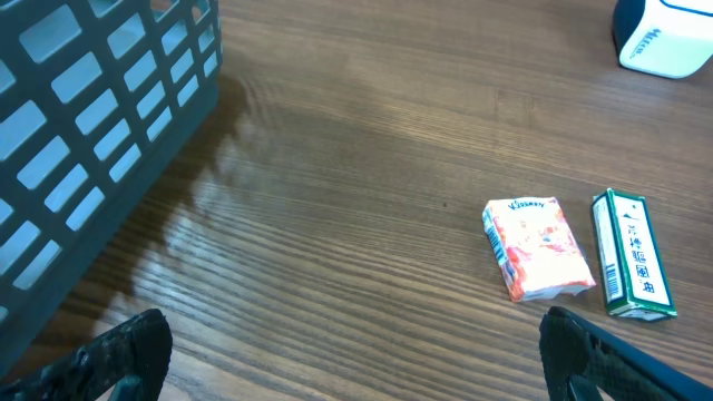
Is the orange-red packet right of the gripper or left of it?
Right
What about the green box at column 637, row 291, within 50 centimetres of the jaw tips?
Yes
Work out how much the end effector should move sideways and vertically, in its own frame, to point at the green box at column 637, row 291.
Right by 18.8 centimetres; down by 8.6 centimetres
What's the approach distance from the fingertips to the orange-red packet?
13.3 centimetres
